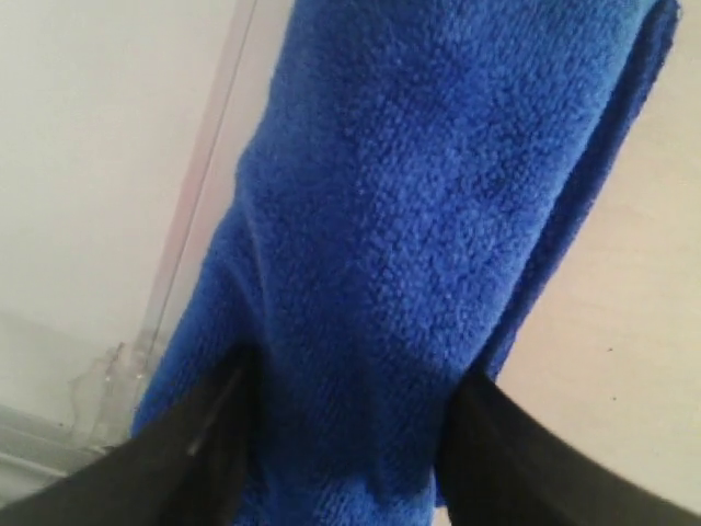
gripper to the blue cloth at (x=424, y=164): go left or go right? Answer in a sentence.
It's right for the blue cloth at (x=424, y=164).
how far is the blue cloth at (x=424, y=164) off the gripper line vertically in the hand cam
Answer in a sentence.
You need 50 mm up.
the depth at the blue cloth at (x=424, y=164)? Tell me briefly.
About 99 mm.
